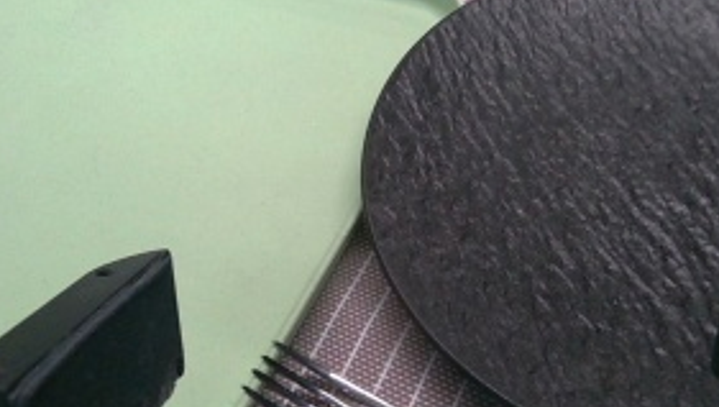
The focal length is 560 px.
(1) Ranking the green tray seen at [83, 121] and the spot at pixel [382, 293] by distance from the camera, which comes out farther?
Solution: the green tray seen at [83, 121]
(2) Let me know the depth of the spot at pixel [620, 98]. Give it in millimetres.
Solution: 213mm
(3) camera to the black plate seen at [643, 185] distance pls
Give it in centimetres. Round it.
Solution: 19cm
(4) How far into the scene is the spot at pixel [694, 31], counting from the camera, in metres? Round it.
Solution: 0.22m
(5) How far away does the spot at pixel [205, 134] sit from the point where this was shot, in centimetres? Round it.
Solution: 26cm
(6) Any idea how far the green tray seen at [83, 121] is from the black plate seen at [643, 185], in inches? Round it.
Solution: 10in
